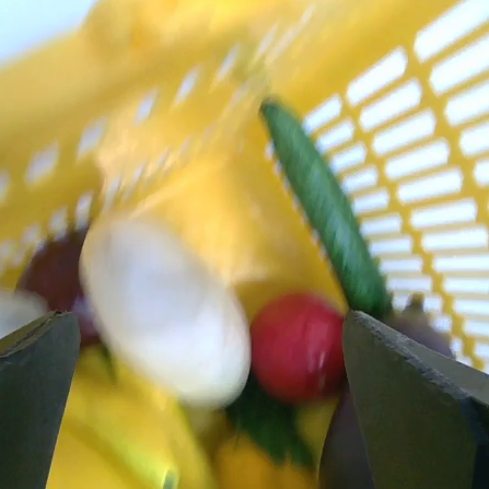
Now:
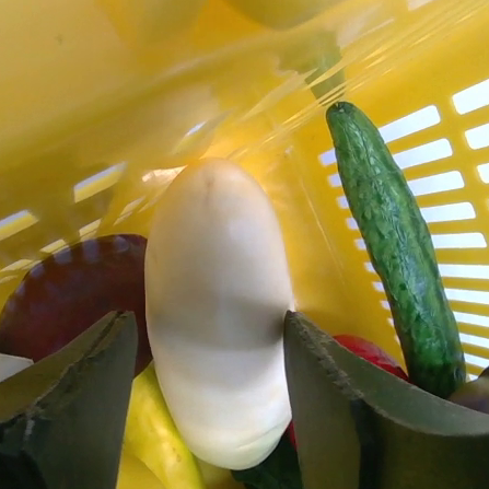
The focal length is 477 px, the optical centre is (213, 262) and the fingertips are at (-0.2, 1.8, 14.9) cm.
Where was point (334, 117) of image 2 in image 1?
[263, 111]
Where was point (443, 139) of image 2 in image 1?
[347, 121]
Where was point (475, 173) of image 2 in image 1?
[371, 146]
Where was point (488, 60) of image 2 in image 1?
[362, 56]
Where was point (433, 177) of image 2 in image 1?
[346, 152]
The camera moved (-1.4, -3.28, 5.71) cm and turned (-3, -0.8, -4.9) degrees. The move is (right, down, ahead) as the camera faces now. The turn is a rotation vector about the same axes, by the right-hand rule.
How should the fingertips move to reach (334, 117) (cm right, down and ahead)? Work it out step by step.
In image 1: (263, 111)
Lens distortion: small
Corrected for the turn = (263, 111) rotated by (3, 0.8, 4.9) degrees = (285, 88)
Parallax in x = 285 - 334 = -49 px
Pixels from centre = 285 - 213 = 72 px
Depth = (focal length · move right - pixels from centre · move ahead) / parallax = (477 · (-1.4) - 72 · 5.71) / (-49) = (-667.8 - 411.12) / (-49) = -1078.92 / (-49) = 22.0 cm
Right of the camera = (x - centre x) · depth / focal length = (334 - 213) · 22.0 / 477 = 5.6 cm
Down from the camera = (y - centre y) · depth / focal length = (117 - 262) · 22.0 / 477 = -6.7 cm
From the fingertips = (right, down, depth) - fingertips = (5.6, -6.7, 22.0) - (-0.2, 1.8, 14.9) = (5.8, -8.5, 7.1) cm
Between the fingers? no
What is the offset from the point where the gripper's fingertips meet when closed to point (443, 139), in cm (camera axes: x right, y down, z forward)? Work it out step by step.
In image 1: (347, 121)
Lens distortion: small
Corrected for the turn = (347, 121) rotated by (3, 0.8, 4.9) degrees = (369, 105)
Parallax in x = 369 - 443 = -74 px
Pixels from centre = 369 - 213 = 156 px
Depth = (focal length · move right - pixels from centre · move ahead) / parallax = (477 · (-1.4) - 156 · 5.71) / (-74) = (-667.8 - 890.76) / (-74) = -1558.56 / (-74) = 21.1 cm
Right of the camera = (x - centre x) · depth / focal length = (443 - 213) · 21.1 / 477 = 10.2 cm
Down from the camera = (y - centre y) · depth / focal length = (139 - 262) · 21.1 / 477 = -5.4 cm
From the fingertips = (right, down, depth) - fingertips = (10.2, -5.4, 21.1) - (-0.2, 1.8, 14.9) = (10.4, -7.2, 6.2) cm
Between the fingers? no
